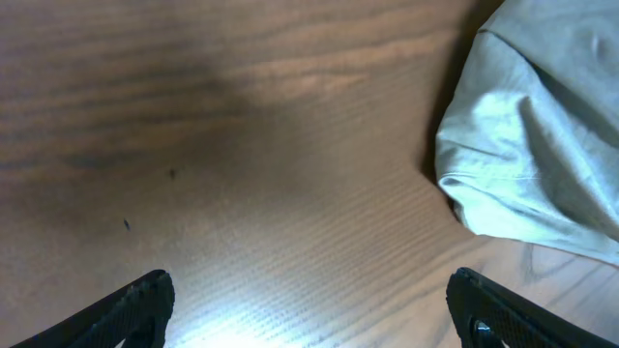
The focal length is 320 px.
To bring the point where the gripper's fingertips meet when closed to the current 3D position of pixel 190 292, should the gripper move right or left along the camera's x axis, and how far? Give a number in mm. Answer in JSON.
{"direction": "left", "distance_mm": 70}

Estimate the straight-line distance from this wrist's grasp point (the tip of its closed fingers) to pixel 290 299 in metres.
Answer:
0.118

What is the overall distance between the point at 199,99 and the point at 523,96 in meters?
0.234

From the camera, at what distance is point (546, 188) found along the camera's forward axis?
9.88 inches

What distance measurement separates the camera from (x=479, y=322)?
0.079 m

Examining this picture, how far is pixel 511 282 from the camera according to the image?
0.881ft

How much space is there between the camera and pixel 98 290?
16.8 centimetres

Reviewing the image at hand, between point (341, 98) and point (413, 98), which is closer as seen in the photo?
point (341, 98)

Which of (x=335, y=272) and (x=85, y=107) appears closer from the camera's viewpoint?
(x=85, y=107)

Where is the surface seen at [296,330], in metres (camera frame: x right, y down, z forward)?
(-0.010, 0.100, 0.201)

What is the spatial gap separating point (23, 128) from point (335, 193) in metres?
0.184

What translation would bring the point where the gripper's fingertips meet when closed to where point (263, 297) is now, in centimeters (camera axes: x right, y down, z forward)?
(-2.9, 4.3, 10.2)

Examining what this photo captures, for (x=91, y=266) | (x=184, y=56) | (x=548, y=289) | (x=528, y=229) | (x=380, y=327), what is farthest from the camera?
(x=548, y=289)

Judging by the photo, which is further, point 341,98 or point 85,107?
point 341,98

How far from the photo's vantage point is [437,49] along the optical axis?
276 millimetres

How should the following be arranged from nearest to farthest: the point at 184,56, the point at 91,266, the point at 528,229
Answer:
the point at 91,266 < the point at 184,56 < the point at 528,229

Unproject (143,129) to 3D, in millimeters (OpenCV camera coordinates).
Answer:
(-101, -27, 187)

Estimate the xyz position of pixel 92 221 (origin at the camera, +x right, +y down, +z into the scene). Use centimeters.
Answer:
(-12.1, 2.6, 17.2)

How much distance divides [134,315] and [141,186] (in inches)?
4.93

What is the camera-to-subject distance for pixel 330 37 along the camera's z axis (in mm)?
240

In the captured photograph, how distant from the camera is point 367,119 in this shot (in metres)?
0.241

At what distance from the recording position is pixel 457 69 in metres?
0.282

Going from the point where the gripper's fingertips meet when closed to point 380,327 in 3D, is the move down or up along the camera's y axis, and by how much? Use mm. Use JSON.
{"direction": "down", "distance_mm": 74}

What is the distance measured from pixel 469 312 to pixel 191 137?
0.173 meters

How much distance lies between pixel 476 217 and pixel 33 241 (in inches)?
11.38

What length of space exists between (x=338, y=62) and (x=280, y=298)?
17.4 centimetres

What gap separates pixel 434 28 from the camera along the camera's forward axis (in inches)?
10.98
